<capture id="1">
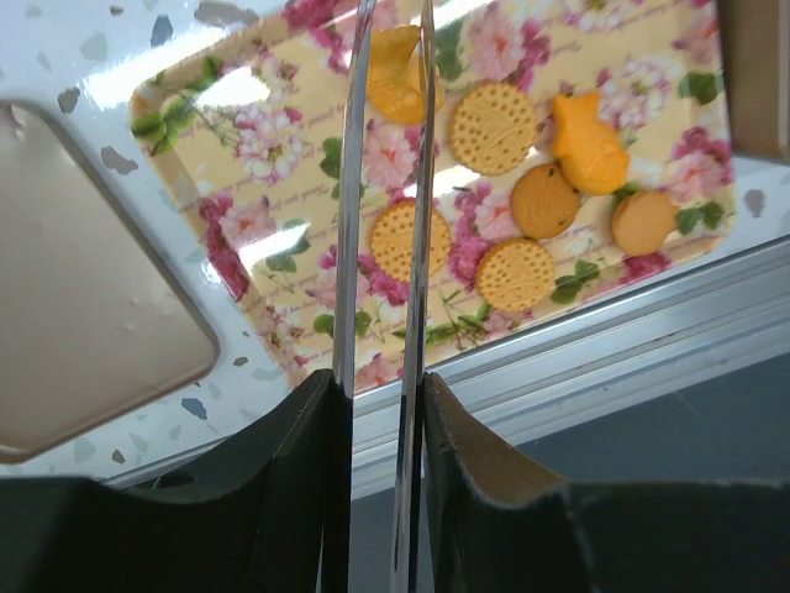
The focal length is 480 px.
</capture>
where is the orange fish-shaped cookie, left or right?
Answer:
right
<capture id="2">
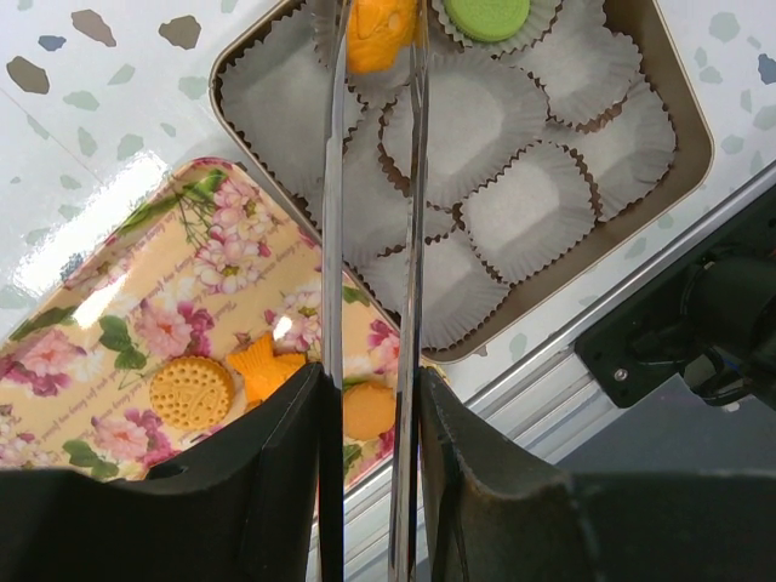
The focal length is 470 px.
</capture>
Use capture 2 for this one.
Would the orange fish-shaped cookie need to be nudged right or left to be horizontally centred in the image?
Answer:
right
